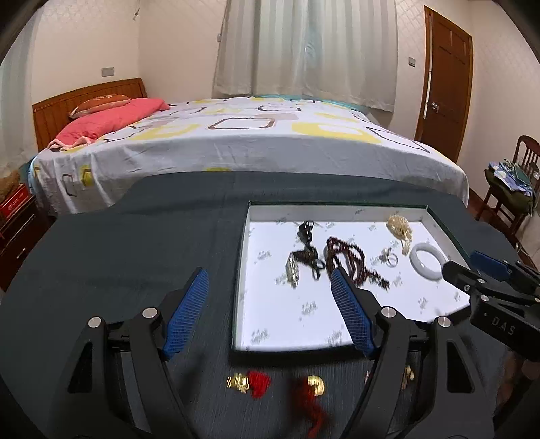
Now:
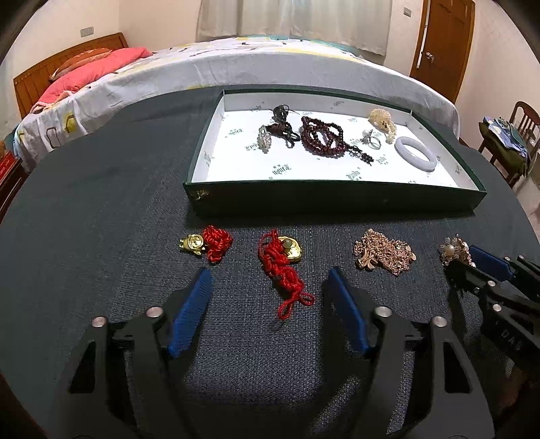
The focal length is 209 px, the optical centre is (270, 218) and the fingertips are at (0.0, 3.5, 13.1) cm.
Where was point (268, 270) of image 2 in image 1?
[298, 404]
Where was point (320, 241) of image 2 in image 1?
[340, 375]
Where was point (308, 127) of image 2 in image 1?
[332, 251]
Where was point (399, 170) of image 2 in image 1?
[413, 287]
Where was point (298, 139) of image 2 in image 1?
[323, 268]
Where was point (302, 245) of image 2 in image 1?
[326, 380]
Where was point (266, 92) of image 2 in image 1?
[291, 204]
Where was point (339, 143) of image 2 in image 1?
[360, 272]
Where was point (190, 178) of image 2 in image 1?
[235, 337]
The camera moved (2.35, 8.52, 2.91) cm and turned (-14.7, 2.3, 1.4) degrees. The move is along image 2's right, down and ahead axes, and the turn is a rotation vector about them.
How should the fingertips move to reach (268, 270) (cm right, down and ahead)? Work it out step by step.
Match in image 1: (298, 404)
Lens distortion: too large to triangulate
Depth by eye ≈ 12.7 cm
Right of the camera = (x - centre x) · depth / focal length = (268 - 270) · 12.7 / 209 = -0.1 cm
Down from the camera = (y - centre y) · depth / focal length = (270 - 218) · 12.7 / 209 = 3.2 cm
Offset = (right, down, depth) - fingertips = (-0.1, 3.2, 12.7) - (0.0, 3.5, 13.1) = (-0.1, -0.3, -0.4) cm
Between the fingers? yes
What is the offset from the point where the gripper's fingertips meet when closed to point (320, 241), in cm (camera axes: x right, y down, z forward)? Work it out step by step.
Match in image 1: (340, 375)
Lens distortion: too large to triangulate
Depth by eye ≈ 14.6 cm
Right of the camera = (x - centre x) · depth / focal length = (320 - 270) · 14.6 / 209 = 3.5 cm
Down from the camera = (y - centre y) · depth / focal length = (241 - 218) · 14.6 / 209 = 1.6 cm
Offset = (right, down, depth) - fingertips = (3.5, 1.6, 14.6) - (0.0, 3.5, 13.1) = (3.5, -1.9, 1.5) cm
Between the fingers? no
